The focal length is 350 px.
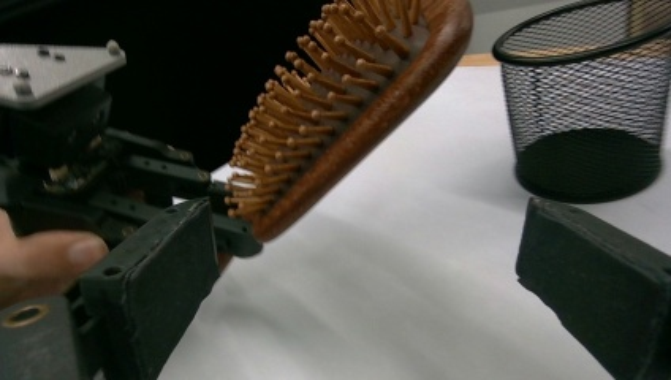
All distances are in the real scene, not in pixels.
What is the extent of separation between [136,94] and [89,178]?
1111 mm

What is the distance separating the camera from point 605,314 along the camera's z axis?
2.77 inches

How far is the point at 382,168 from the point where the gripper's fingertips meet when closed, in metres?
0.232

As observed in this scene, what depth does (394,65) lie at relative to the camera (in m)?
0.123

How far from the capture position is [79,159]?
182 millimetres

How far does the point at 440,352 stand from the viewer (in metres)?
0.172

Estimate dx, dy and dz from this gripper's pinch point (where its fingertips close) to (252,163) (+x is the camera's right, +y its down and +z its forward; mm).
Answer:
(-50, -19, 61)

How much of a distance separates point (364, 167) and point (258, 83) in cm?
113.2

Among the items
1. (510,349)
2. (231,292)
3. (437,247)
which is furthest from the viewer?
(231,292)

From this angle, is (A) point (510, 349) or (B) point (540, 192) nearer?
(A) point (510, 349)

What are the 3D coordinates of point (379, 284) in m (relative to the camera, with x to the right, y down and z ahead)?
(0.029, 0.061, 0.222)

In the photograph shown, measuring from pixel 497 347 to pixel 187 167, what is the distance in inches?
7.91

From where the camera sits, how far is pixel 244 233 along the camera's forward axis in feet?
0.601

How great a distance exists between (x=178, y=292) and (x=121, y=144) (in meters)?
0.169

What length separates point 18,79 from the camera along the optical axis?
0.149 m

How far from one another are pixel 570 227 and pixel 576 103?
0.137 meters

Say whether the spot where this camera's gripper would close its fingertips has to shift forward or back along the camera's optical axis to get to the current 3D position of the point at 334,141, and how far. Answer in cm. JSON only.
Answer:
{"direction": "forward", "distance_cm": 2.1}

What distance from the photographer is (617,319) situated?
2.66 inches

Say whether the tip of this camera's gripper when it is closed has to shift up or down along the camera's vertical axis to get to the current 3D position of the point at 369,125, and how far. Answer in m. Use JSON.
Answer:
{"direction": "up", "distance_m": 0.029}

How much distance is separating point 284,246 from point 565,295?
23.7 cm

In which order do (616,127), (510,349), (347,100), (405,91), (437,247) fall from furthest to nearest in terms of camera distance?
(437,247) → (616,127) → (510,349) → (347,100) → (405,91)

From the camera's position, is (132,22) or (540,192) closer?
(540,192)

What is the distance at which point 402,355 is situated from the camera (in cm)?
17.7

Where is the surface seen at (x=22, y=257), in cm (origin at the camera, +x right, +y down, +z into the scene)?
(-13.6, 3.0, 14.9)

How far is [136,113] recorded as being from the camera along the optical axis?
1.132m

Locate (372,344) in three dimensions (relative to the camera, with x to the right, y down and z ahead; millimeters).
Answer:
(21, 85, 189)

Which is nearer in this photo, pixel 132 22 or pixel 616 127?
pixel 616 127
